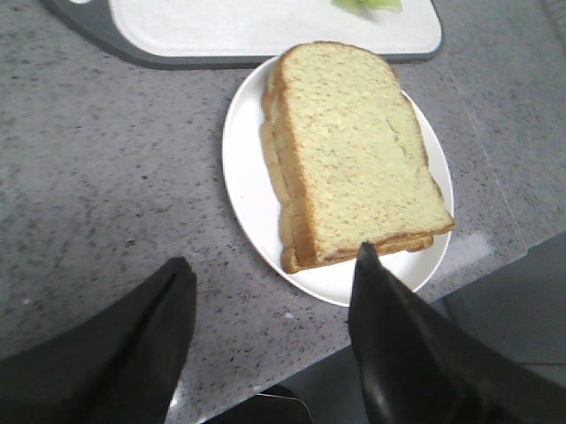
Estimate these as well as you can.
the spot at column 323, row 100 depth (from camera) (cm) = 27.0
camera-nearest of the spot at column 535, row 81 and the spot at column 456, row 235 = spot at column 456, row 235
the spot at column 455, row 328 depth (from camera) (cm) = 8.4
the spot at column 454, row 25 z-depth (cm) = 44.4
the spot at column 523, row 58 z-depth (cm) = 48.5
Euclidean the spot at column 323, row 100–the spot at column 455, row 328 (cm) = 20.4
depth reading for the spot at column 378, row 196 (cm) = 26.8
